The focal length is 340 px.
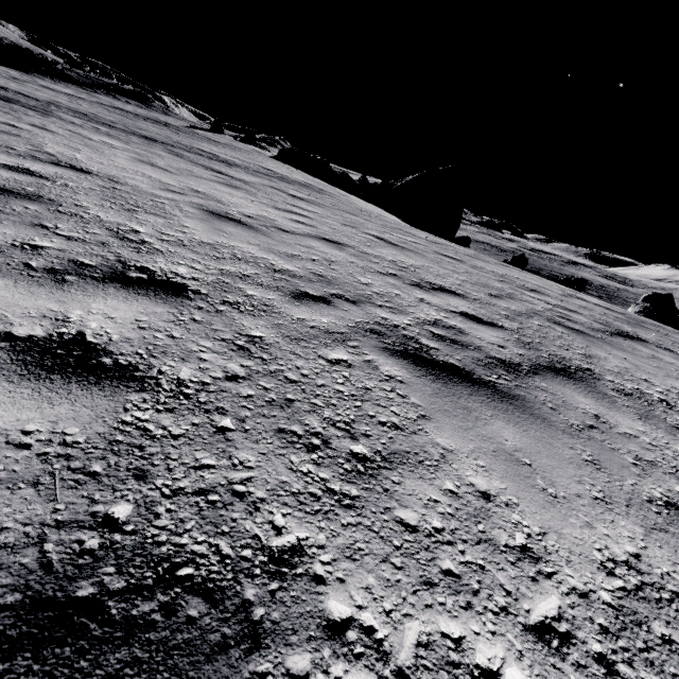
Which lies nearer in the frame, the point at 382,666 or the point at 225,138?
the point at 382,666

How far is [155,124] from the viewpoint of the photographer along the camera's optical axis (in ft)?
73.6

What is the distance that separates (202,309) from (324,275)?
1.94 metres

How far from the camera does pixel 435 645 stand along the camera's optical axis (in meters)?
1.00

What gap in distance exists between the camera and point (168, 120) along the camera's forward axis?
29.9m

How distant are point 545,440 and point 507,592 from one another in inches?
50.7

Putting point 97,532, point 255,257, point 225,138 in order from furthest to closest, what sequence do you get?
point 225,138, point 255,257, point 97,532

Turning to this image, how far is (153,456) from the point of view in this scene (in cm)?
126

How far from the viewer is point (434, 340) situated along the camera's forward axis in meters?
3.26

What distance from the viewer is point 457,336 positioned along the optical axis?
355cm

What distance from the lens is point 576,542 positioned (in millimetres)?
1524

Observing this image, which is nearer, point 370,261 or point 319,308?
point 319,308

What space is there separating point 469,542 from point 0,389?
6.32 ft

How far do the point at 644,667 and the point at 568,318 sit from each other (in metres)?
6.15

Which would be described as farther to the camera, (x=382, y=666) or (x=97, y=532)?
(x=97, y=532)

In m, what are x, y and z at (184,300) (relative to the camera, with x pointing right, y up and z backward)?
(-1.10, 0.27, -2.40)

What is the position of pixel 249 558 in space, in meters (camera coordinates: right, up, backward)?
(-0.28, -0.68, -1.05)

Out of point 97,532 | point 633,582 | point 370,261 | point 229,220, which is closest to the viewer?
point 97,532

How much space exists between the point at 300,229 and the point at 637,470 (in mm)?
5542

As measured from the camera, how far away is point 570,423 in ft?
8.40

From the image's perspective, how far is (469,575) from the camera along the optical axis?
48.3 inches

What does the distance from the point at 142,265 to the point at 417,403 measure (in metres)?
2.36

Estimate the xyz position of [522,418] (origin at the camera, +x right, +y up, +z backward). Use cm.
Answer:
(130, -56, -240)
